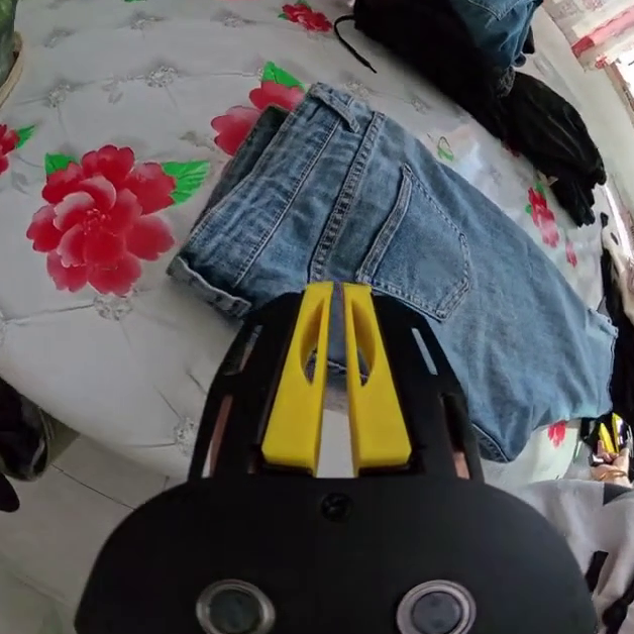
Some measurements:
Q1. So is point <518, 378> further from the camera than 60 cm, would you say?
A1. no

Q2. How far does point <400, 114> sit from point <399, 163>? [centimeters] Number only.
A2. 14.3

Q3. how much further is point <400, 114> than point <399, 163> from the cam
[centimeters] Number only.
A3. 6.5

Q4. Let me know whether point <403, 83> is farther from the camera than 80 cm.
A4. no

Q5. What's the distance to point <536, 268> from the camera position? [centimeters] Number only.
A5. 39.1

